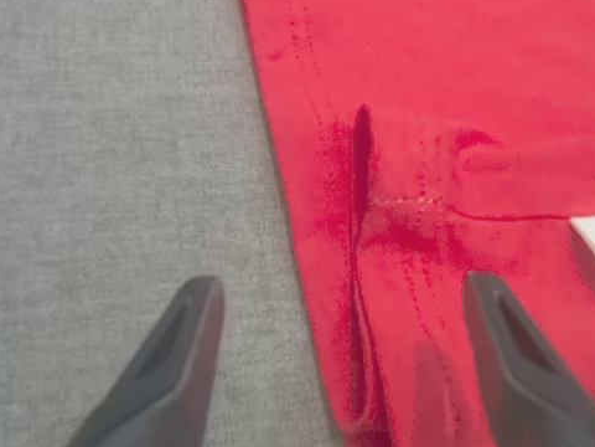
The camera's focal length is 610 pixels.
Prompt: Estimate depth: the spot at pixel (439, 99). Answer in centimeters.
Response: Somewhere near 17.3 cm.

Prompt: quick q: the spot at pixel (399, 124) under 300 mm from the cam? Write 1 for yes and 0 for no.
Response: 1

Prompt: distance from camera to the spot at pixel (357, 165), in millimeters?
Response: Close to 150 mm.

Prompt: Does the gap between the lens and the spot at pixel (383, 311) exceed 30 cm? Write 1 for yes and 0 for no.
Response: 0

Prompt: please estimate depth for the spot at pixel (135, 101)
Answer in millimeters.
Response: About 163 mm from the camera.

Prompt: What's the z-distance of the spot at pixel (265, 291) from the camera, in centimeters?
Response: The spot at pixel (265, 291) sits about 14.4 cm away.

